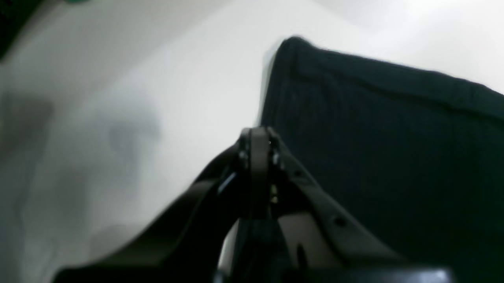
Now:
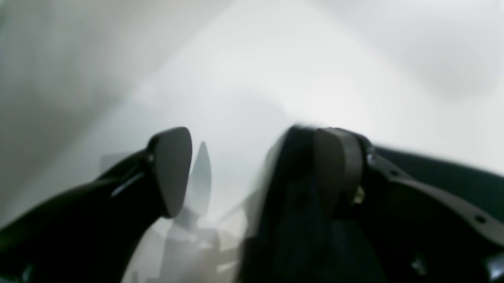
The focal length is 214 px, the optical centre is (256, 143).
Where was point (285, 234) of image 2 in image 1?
[288, 93]
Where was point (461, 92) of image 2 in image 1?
[384, 24]
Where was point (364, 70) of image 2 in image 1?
[331, 14]
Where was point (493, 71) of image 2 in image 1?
[401, 15]
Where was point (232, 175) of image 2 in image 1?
[257, 63]
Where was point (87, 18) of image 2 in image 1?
out of view
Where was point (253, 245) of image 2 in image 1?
[269, 98]
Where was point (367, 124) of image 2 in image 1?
[333, 39]
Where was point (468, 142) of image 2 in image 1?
[389, 48]
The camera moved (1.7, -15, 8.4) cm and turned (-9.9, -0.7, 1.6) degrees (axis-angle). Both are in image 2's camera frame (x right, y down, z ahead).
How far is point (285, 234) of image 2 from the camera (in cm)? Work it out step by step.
Match in image 1: (288, 93)
Lens distortion: small
Without the rotation = (288, 93) rotated by (9.9, 0.7, -1.6) degrees = (291, 51)
Shift in y = 51 - 234 = -183 px
Pixels from centre = 51 - 143 = -92 px
Depth = (focal length * move down - pixels from centre * move ahead) / shift = (214 * (-15) - (-92) * 8.4) / (-183) = (-3210 - (-772.8)) / (-183) = -2437.2 / (-183) = 13.3 cm
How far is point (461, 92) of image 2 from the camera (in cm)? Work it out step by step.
Match in image 1: (384, 24)
Lens distortion: small
Without the rotation = (384, 24) rotated by (9.9, 0.7, -1.6) degrees = (400, -36)
Shift in y = -36 - 92 = -128 px
Pixels from centre = -36 - 143 = -179 px
Depth = (focal length * move down - pixels from centre * move ahead) / shift = (214 * (-15) - (-179) * 8.4) / (-128) = (-3210 - (-1503.6)) / (-128) = -1706.4 / (-128) = 13.3 cm
